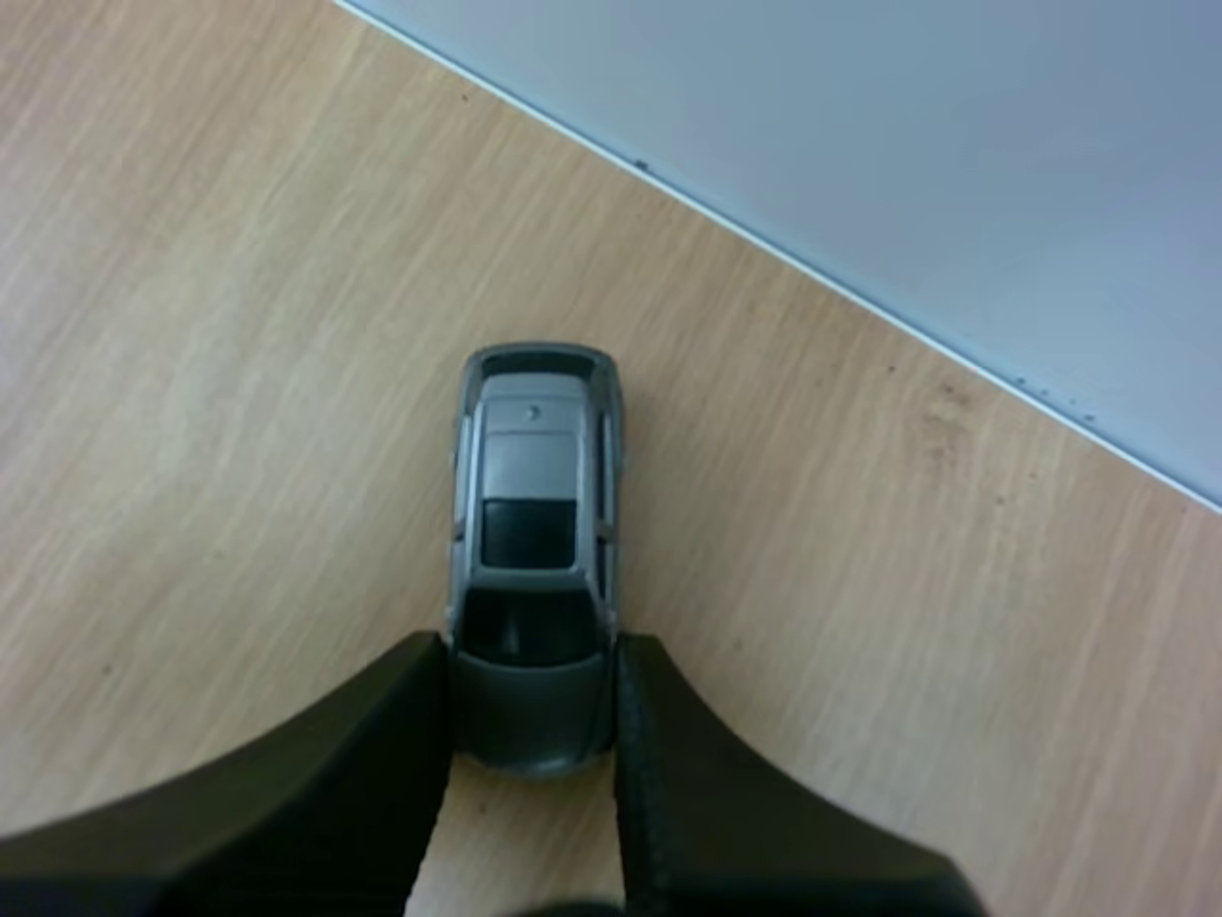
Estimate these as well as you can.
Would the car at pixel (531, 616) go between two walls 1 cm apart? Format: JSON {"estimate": false}
